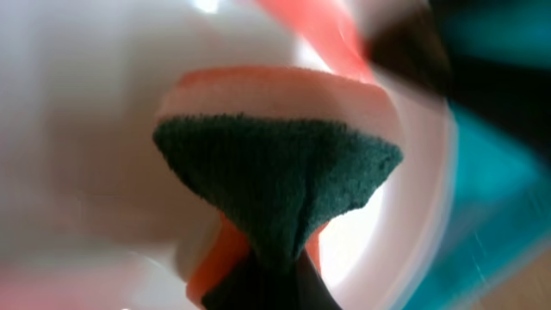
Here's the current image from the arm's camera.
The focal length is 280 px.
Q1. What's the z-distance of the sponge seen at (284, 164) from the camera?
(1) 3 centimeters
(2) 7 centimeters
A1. 2

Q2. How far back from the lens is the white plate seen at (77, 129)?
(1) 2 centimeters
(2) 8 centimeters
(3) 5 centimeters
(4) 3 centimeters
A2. 2

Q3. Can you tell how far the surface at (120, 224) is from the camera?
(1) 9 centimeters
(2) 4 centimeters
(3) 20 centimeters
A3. 1

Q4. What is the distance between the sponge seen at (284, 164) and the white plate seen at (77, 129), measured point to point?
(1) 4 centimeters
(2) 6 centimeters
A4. 2

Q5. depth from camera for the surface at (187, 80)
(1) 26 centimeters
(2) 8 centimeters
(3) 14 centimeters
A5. 2

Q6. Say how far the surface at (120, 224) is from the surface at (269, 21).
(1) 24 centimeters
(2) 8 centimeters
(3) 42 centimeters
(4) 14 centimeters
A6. 2

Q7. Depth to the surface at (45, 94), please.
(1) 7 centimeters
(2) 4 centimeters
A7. 1

